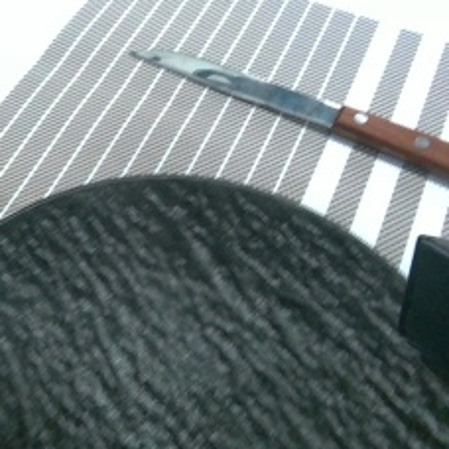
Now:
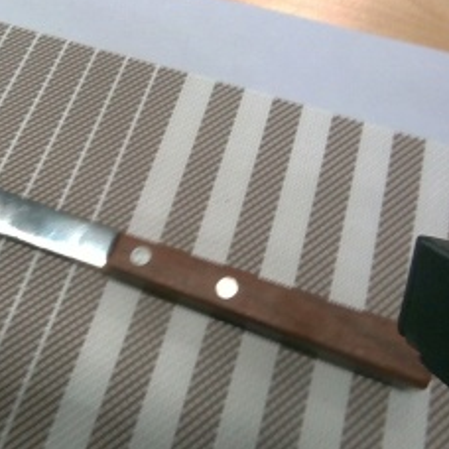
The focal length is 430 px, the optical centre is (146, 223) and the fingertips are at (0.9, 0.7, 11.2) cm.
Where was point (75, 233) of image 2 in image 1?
[309, 105]
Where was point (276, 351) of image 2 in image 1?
out of view
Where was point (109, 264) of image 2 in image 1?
[337, 123]
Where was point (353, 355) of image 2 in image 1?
out of view
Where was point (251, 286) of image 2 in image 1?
[439, 143]
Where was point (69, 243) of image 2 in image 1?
[305, 110]
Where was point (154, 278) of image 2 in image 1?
[371, 133]
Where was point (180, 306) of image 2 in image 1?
[381, 153]
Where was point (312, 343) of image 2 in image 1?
out of view
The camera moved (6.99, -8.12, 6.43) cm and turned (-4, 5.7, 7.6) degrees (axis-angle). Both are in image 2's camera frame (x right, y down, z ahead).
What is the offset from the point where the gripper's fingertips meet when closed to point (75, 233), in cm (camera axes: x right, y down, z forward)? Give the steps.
In image 1: (309, 105)
Lens distortion: small
Corrected for the turn = (309, 105) rotated by (4, -5.7, -7.6) degrees = (246, 58)
Disparity in y = 58 - 233 = -175 px
Pixels from centre = 58 - 223 = -165 px
Depth = (focal length * move down - pixels from centre * move ahead) / disparity = (430 * (-8.12) - (-165) * 6.43) / (-175) = (-3491.6 - (-1060.95)) / (-175) = -2430.65 / (-175) = 13.9 cm
Right of the camera = (x - centre x) * depth / focal length = (75 - 146) * 13.9 / 430 = -2.3 cm
Down from the camera = (y - centre y) * depth / focal length = (233 - 223) * 13.9 / 430 = 0.3 cm
Offset = (right, down, depth) - fingertips = (-2.3, 0.3, 13.9) - (0.9, 0.7, 11.2) = (-3.2, -0.4, 2.7) cm
If I closed now, would that point be between the fingertips? no
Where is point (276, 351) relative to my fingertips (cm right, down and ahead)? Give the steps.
In image 1: out of view, so can't triangulate
Depth by eye: about 12.9 cm
Right of the camera = (x - centre x) * depth / focal length = (276 - 146) * 12.9 / 430 = 3.9 cm
Down from the camera = (y - centre y) * depth / focal length = (351 - 223) * 12.9 / 430 = 3.8 cm
Offset = (right, down, depth) - fingertips = (3.9, 3.8, 12.9) - (0.9, 0.7, 11.2) = (3.0, 3.1, 1.7) cm
If I closed now, would that point be between the fingertips? no
